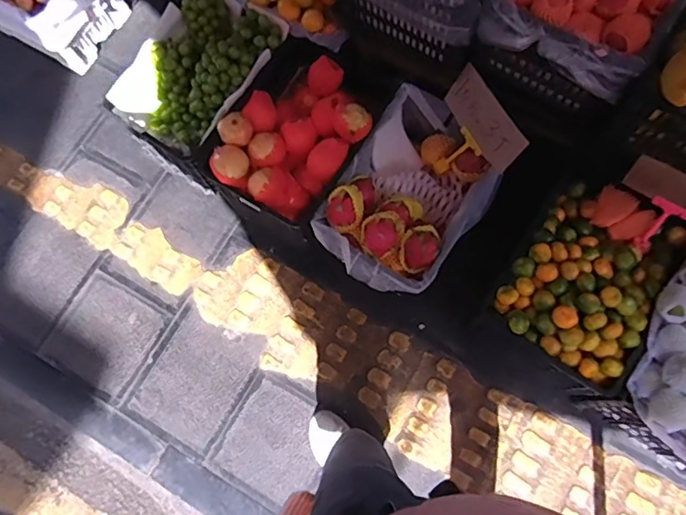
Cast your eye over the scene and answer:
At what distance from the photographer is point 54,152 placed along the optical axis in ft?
5.783

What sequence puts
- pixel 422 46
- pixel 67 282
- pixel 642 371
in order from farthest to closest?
1. pixel 67 282
2. pixel 422 46
3. pixel 642 371

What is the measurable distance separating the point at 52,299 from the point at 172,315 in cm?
38.2

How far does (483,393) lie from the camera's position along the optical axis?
146.3 centimetres

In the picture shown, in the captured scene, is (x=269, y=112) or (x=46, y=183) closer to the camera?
(x=269, y=112)

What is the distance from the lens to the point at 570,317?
1195 millimetres

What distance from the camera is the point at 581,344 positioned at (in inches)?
47.59

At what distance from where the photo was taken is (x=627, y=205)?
1.316 meters

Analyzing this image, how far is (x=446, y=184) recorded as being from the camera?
1.487 meters

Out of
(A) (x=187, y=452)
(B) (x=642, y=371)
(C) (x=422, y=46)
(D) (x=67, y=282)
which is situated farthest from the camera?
(D) (x=67, y=282)

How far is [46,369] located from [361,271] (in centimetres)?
100.3

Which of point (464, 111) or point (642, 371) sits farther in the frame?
point (464, 111)

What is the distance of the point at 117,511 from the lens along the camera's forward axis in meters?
1.581

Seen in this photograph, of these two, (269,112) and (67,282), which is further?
(67,282)

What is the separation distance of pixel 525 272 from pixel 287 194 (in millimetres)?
614

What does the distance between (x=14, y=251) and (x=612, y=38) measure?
1.743 meters

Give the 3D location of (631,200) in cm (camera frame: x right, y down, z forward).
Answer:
(70.7, -14.1, 131.2)

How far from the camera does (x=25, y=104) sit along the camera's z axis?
184.4 centimetres

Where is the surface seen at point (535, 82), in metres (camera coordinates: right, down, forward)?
(0.448, -0.406, 1.245)

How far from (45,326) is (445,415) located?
1.210 m

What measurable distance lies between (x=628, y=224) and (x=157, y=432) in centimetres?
137.0

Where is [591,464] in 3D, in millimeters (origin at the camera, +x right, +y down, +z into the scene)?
(659, 548, 1419)

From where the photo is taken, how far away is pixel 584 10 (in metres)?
1.110
